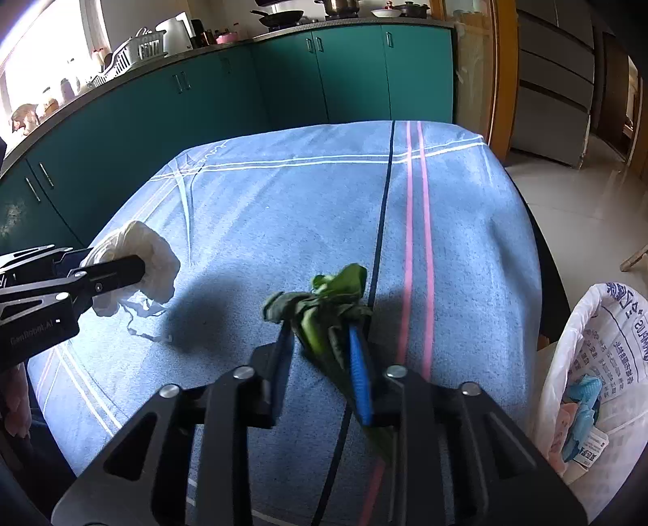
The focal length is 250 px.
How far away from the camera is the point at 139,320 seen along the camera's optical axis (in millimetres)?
157

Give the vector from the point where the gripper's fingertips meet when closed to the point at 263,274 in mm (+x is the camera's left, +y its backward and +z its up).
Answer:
(41, -37, 28)

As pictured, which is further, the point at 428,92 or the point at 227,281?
the point at 428,92

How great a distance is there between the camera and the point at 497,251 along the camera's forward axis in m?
0.137

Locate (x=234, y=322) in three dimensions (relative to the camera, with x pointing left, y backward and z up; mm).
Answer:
(53, -145, -37)

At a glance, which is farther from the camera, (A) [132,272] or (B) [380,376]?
(A) [132,272]

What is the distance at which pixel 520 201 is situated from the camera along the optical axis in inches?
6.02

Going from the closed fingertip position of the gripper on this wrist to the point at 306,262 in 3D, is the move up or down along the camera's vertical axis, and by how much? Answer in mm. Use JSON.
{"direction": "up", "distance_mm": 36}

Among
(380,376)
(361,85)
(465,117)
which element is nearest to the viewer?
(380,376)

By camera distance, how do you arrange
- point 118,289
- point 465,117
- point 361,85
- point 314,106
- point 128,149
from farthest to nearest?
point 314,106 > point 361,85 > point 465,117 > point 128,149 > point 118,289

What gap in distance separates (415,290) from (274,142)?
29.2cm

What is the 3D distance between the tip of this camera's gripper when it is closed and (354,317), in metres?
0.021

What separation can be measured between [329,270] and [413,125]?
0.774ft

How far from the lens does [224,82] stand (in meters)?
1.010

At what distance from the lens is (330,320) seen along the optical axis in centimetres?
11.4

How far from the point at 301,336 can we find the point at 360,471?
0.073m

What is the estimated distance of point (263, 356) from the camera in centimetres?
8.8

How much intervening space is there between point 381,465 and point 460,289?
10.6 cm

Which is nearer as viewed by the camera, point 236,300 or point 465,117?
point 236,300

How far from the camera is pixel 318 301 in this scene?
11.2cm

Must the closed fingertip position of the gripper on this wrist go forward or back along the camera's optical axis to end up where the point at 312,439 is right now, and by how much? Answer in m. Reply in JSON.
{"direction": "back", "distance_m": 0.034}

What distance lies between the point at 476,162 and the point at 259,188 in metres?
0.215

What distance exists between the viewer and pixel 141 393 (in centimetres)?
11.6

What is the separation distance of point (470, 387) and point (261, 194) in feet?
0.757

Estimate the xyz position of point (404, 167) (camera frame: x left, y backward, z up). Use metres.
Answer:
(-0.081, -0.222, 0.093)

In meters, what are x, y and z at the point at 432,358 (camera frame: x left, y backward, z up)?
(-0.057, -0.111, -0.049)

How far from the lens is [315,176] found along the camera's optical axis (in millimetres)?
240
